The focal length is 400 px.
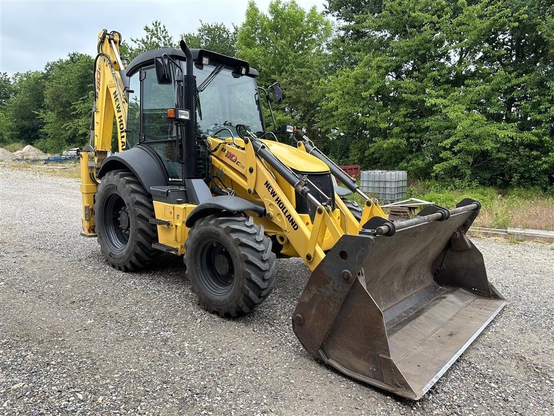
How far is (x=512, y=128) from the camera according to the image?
12672mm

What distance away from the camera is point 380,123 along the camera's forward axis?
14.4 m

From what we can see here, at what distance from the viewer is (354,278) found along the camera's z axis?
2.86 metres

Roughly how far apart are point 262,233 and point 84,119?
3528 centimetres

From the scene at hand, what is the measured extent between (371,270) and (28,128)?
59.0 metres

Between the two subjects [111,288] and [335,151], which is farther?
[335,151]

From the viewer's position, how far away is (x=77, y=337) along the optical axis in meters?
3.54

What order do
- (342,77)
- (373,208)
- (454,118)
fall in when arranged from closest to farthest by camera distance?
(373,208)
(454,118)
(342,77)

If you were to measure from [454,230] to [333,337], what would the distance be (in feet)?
7.00

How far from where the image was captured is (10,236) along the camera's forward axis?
24.3 ft

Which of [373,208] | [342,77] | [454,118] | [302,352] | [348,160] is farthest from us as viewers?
[348,160]

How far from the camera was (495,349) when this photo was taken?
3420mm

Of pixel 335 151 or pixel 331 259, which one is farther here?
pixel 335 151

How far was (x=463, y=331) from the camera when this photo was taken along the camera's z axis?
3555 millimetres

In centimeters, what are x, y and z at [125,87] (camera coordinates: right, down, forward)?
(-223, -178, 591)

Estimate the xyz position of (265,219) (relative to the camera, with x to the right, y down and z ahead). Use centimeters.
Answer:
(-12, 12, 448)

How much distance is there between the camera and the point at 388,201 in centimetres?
1163

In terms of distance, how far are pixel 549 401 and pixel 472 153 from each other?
12.2m

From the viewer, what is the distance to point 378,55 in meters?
14.8

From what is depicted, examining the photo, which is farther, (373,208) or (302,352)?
(373,208)

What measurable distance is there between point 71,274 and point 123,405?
10.5 ft

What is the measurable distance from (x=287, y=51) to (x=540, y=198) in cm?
1395

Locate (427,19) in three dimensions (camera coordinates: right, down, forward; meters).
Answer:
(5.06, -6.36, 13.51)
